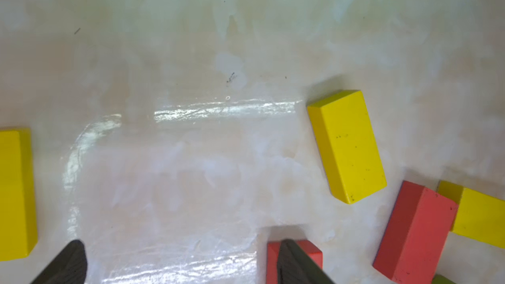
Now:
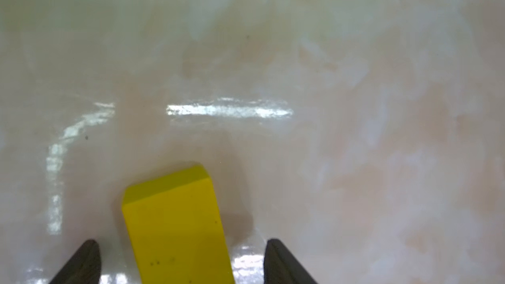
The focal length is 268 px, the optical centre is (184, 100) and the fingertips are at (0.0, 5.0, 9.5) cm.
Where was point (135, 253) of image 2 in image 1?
[326, 133]
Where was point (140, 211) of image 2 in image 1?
[330, 109]
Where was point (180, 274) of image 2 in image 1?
[351, 142]
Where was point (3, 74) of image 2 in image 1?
[245, 45]
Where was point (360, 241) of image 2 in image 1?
[432, 134]
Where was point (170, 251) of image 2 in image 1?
[345, 130]
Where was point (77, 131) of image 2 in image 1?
[281, 74]
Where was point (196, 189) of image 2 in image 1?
[356, 96]
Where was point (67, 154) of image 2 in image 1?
[277, 87]
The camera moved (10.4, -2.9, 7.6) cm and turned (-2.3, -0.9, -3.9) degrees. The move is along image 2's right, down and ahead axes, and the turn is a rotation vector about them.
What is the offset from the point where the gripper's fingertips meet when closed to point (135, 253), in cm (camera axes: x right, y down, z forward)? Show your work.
Same point in image 1: (326, 133)
Lens distortion: small
With the camera's turn undone = (326, 133) rotated by (2.3, 0.9, 3.9) degrees = (328, 132)
Parallax in x = 328 − 135 = 193 px
Pixels from centre = 328 − 184 = 144 px
Depth = (focal length × move right − pixels from centre × move ahead) ÷ parallax = (268 × 10.4 − 144 × 7.6) ÷ 193 = (2787.2 − 1094.4) ÷ 193 = 1692.8 ÷ 193 = 8.8 cm
Right of the camera ≈ -1.6 cm
Down from the camera ≈ 4.7 cm
Offset = (right, down, depth) − fingertips = (-1.6, 4.7, 8.8) − (0.0, 5.0, 9.5) = (-1.6, -0.3, -0.7) cm
Is that point where the fingertips would close? yes
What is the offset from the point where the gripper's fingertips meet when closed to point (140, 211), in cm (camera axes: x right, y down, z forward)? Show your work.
Same point in image 1: (330, 109)
Lens distortion: small
With the camera's turn undone = (330, 109) rotated by (2.3, 0.9, 3.9) degrees = (335, 108)
Parallax in x = 335 − 140 = 195 px
Pixels from centre = 335 − 184 = 151 px
Depth = (focal length × move right − pixels from centre × move ahead) ÷ parallax = (268 × 10.4 − 151 × 7.6) ÷ 195 = (2787.2 − 1147.6) ÷ 195 = 1639.6 ÷ 195 = 8.4 cm
Right of the camera ≈ -1.4 cm
Down from the camera ≈ 3.3 cm
Offset = (right, down, depth) − fingertips = (-1.4, 3.3, 8.4) − (0.0, 5.0, 9.5) = (-1.4, -1.7, -1.1) cm
Is that point where the fingertips would close? no
